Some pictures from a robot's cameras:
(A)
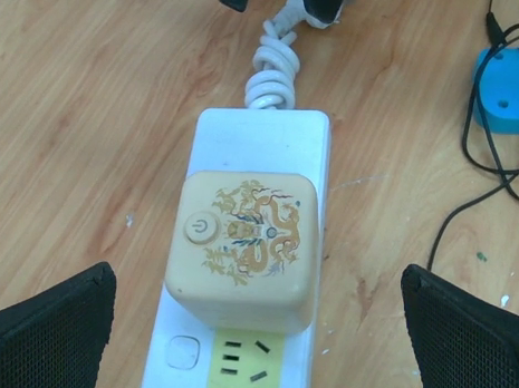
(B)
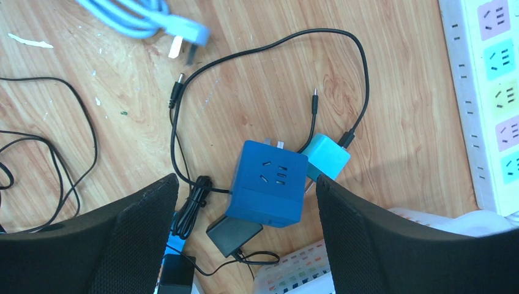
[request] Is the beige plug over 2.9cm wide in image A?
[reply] Yes.
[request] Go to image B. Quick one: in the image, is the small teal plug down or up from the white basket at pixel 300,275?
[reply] Up.
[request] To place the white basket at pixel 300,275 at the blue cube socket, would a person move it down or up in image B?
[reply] Up.
